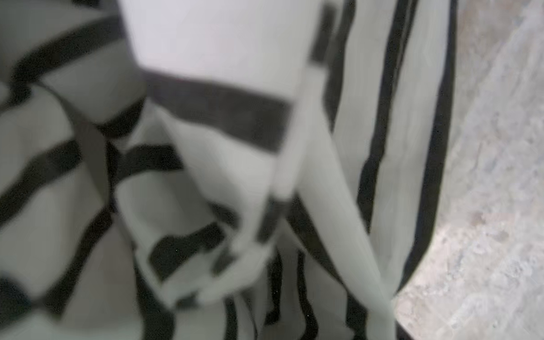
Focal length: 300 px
> Is pixel (x=435, y=245) further away from the camera than pixel (x=518, y=22)?
(A) Yes
(B) No
A
> Is pixel (x=534, y=286) further away from the camera than pixel (x=523, y=127)?
(A) Yes
(B) No
A
> Could you estimate how far pixel (x=529, y=236) is from the camera?
(A) 63 mm
(B) 17 mm
(C) 122 mm
(D) 33 mm
C
> How much distance separates the camera from pixel (x=466, y=179)?
(A) 199 mm
(B) 112 mm
B
> Taking depth into account, what's the distance between pixel (x=466, y=179) and pixel (x=518, y=22)?
(A) 134 mm
(B) 31 mm
(C) 82 mm
(D) 51 mm
D
